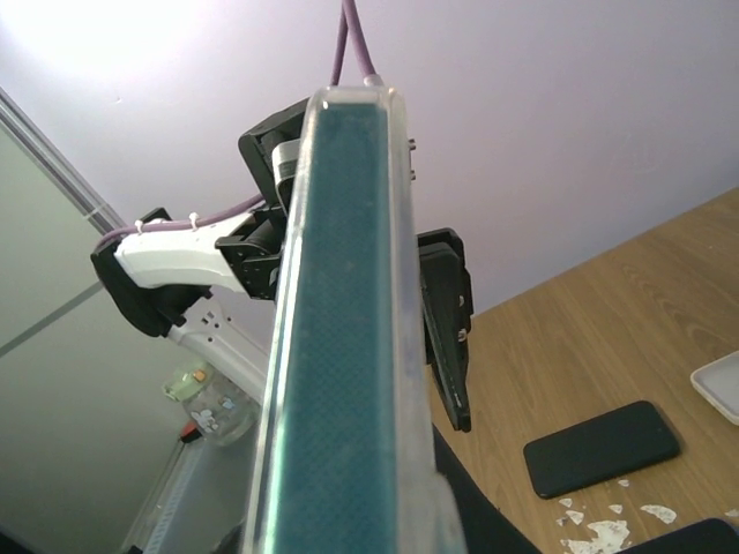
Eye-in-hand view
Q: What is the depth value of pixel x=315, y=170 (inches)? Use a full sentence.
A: The depth of pixel x=315, y=170 is 3.0 in.
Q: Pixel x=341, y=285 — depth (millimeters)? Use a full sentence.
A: The distance between the lens and pixel x=341, y=285 is 64 mm.
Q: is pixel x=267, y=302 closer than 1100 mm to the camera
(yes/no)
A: Yes.
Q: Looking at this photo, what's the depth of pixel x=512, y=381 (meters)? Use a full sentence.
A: Measured from the camera, pixel x=512, y=381 is 0.624 m away.
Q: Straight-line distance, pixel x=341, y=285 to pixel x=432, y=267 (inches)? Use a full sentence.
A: As the crow flies, pixel x=341, y=285 to pixel x=432, y=267 is 6.0 in.
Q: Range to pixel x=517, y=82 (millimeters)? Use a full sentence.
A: Pixel x=517, y=82 is at a depth of 676 mm.
